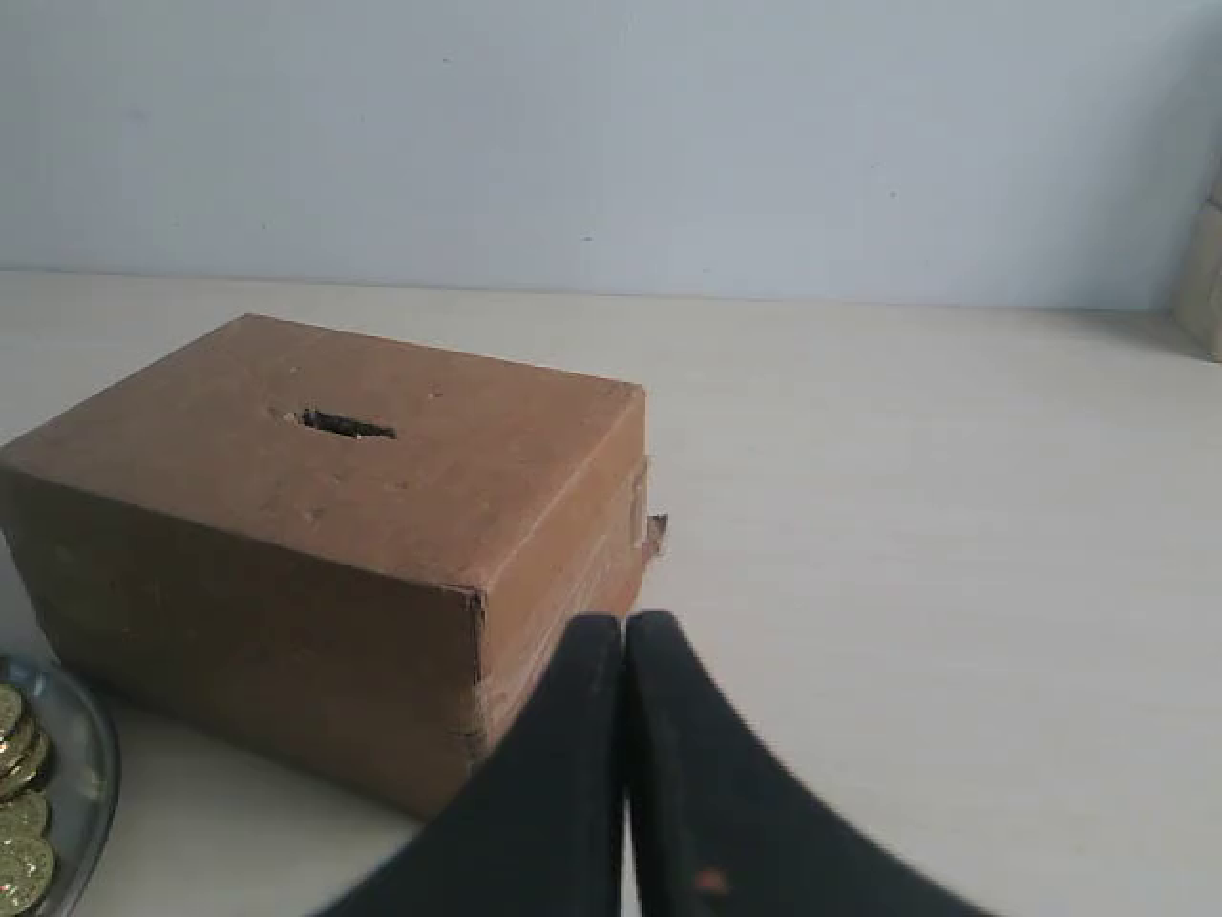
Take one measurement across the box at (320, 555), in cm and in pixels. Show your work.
Actual size ≈ 16.9 cm
Endpoints: (283, 760), (360, 335)
Size in the image = √((360 - 283)² + (760 - 335)²) = 432 px
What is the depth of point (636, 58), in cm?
61.1
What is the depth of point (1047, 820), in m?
0.315
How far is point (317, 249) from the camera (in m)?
0.712
